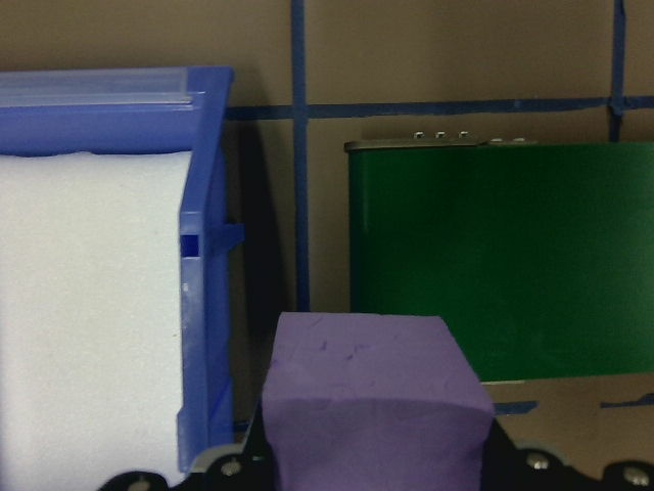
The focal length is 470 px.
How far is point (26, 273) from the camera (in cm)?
33.0
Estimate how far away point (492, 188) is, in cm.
29.5
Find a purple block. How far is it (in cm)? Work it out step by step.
Position in the image: (372, 400)
Edge pixels: (262, 402), (491, 402)
Apparent span = 491 - 262 = 229 px
Physical span: about 6.4 cm
Distance from the camera = focal length * physical span / apparent span = 470 * 6.4 / 229 = 13.1 cm
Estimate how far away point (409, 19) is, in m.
0.35
